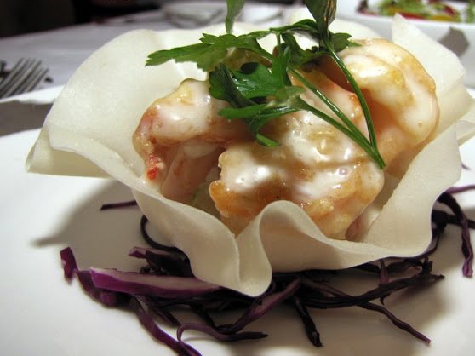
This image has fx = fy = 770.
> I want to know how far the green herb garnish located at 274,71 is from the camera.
approx. 22.1 cm
